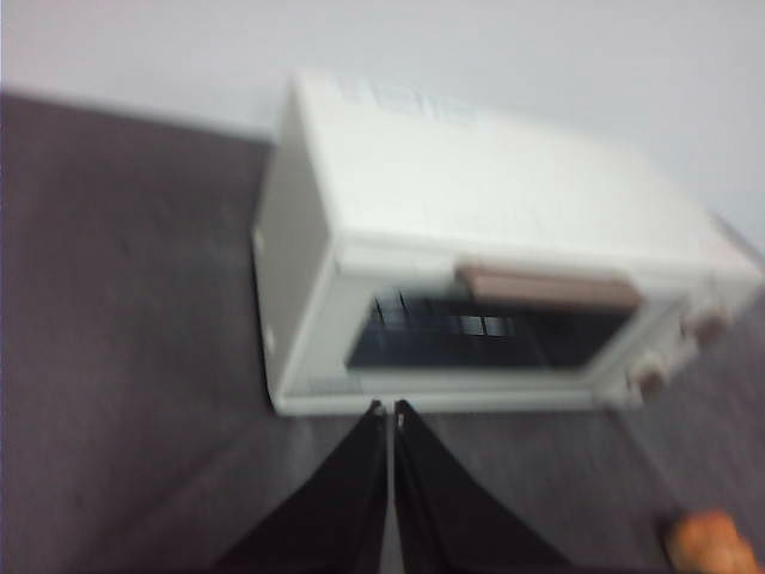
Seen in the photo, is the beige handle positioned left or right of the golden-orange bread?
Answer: left
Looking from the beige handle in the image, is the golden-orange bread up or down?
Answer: down
